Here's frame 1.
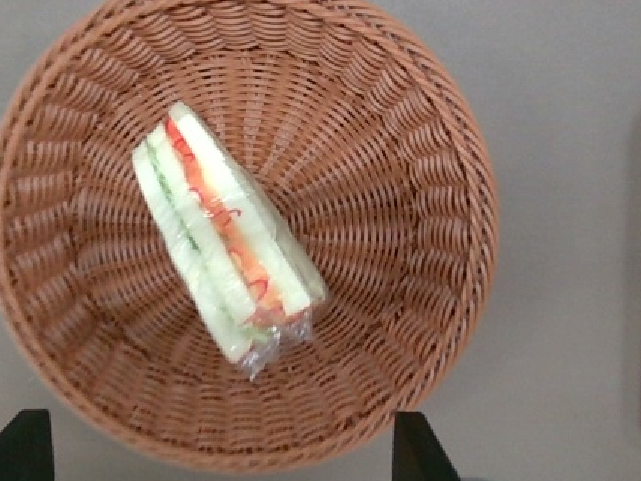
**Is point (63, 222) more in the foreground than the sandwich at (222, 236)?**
no

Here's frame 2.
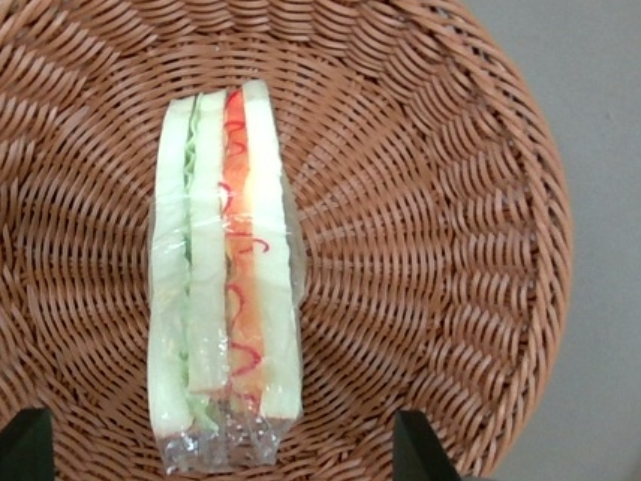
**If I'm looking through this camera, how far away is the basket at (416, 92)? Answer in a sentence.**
The basket at (416, 92) is at a depth of 27.1 cm.

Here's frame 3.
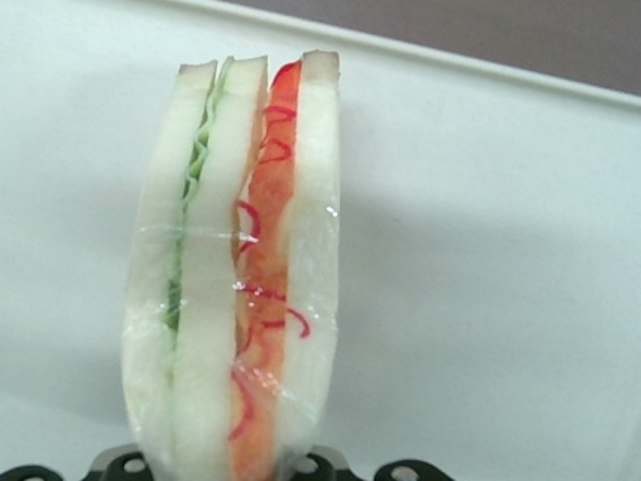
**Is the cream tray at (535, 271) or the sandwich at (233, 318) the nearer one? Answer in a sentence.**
For the cream tray at (535, 271) versus the sandwich at (233, 318), closer to the camera is the sandwich.

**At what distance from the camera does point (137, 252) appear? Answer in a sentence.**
Point (137, 252) has a depth from the camera of 13.3 cm.

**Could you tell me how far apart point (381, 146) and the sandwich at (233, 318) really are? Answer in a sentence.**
The distance of point (381, 146) from the sandwich at (233, 318) is about 12.9 cm.

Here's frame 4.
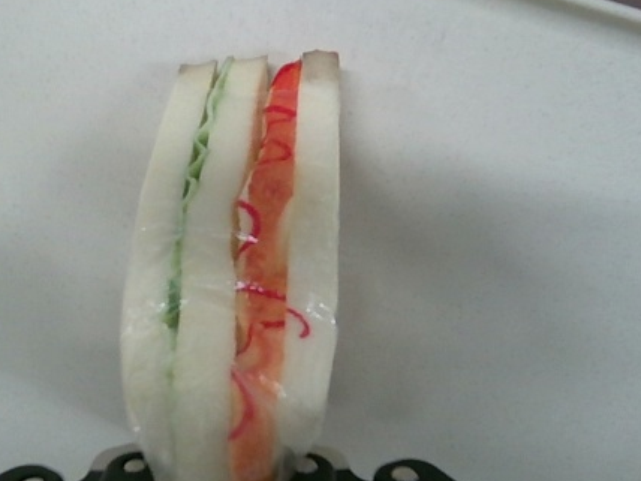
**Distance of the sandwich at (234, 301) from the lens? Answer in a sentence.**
The estimated depth of the sandwich at (234, 301) from the camera is 12.7 cm.

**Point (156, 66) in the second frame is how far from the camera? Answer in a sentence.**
Point (156, 66) in the second frame sits 26.9 cm from the camera.

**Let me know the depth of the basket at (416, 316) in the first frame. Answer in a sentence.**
The basket at (416, 316) in the first frame appears at a camera distance of 37.0 cm.

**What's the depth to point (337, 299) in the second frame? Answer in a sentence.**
The estimated depth of point (337, 299) in the second frame from the camera is 29.0 cm.

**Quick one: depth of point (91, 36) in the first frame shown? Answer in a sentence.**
Seen from the camera, point (91, 36) in the first frame shown lies at a depth of 29.2 cm.

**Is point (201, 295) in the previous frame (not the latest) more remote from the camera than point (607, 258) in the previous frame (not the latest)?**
no

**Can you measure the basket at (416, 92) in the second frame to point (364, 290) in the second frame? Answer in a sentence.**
From the basket at (416, 92) in the second frame to point (364, 290) in the second frame it is 9.7 cm.

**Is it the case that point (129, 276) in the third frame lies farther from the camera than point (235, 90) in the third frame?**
no

